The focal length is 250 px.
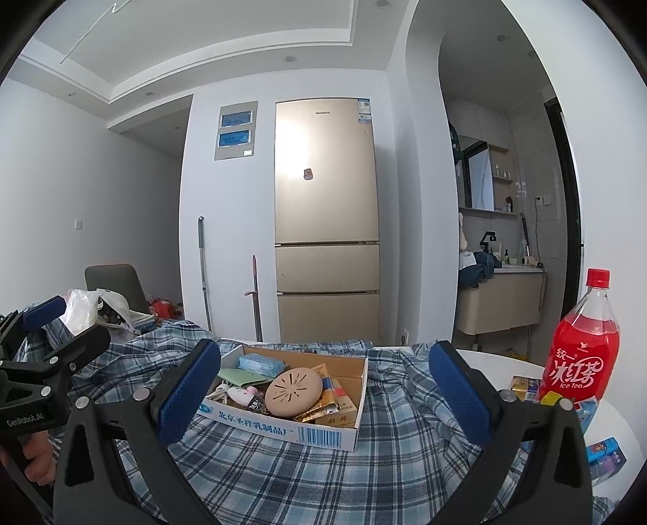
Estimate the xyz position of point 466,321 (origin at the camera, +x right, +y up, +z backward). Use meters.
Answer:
(0.900, -0.324, -1.350)

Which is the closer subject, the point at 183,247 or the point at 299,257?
the point at 299,257

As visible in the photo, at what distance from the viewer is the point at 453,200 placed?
1.246m

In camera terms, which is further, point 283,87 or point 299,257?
point 283,87

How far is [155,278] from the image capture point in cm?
291.7

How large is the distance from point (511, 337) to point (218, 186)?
279.3 cm

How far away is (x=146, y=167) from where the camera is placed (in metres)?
2.573

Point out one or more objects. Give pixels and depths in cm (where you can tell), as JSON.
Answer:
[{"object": "white round tabletop", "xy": [506, 363], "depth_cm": 38.2}, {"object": "red cap", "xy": [598, 278]}, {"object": "big gold fridge", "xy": [327, 218], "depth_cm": 121.2}, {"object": "light blue soft packet", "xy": [259, 364], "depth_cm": 39.5}]

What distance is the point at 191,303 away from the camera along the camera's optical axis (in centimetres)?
180.8

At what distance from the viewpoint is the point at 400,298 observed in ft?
5.637

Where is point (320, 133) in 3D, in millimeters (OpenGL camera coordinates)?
(-13, 713, -1163)

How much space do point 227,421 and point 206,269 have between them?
1.717 m

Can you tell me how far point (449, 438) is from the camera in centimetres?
20.2

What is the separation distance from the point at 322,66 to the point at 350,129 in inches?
41.07

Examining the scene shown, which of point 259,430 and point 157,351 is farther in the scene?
point 157,351

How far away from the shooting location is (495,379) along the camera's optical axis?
0.336 meters

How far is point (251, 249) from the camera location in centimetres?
174.9

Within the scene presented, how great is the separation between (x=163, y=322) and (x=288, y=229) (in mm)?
798
